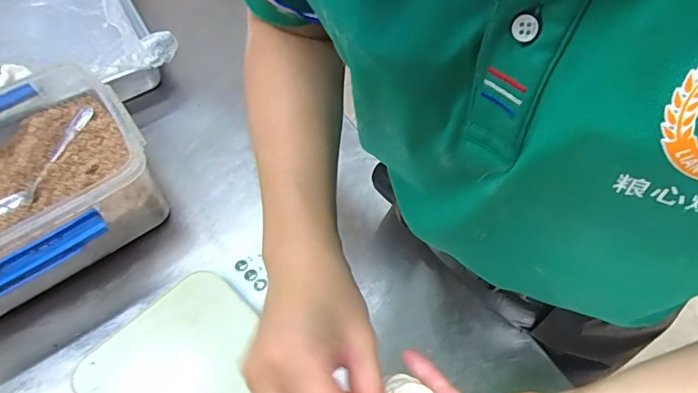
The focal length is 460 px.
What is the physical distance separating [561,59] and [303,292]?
169 millimetres

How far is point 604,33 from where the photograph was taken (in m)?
0.144

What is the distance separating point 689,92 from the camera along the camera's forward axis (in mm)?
126

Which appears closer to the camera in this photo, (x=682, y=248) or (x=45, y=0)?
(x=682, y=248)

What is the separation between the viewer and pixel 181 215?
528 mm

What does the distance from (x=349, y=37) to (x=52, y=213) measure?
13.72 inches

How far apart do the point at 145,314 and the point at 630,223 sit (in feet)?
1.289

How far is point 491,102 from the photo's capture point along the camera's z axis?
0.617ft

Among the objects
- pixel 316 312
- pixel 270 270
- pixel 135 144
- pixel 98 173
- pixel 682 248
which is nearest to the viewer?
pixel 682 248

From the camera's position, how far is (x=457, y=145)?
20.9 cm

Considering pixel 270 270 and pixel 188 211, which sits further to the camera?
pixel 188 211

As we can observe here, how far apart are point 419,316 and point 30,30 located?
2.372 ft

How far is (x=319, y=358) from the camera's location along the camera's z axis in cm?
22.4

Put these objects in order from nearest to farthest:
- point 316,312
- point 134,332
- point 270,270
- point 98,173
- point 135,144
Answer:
point 316,312 → point 270,270 → point 134,332 → point 135,144 → point 98,173

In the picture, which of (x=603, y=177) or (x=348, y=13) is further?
(x=348, y=13)

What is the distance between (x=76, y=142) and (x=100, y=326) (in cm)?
20.5

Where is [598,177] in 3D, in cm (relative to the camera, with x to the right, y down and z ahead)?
(9.2, -0.7, 16.1)

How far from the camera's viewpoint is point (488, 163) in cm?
19.8

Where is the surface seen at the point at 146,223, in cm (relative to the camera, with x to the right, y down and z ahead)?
(-20.5, 2.8, 50.2)

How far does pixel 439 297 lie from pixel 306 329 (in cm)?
22.6

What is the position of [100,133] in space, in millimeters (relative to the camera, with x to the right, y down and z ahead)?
(-266, -68, 539)

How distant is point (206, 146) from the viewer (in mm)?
586

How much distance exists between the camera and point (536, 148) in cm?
17.4
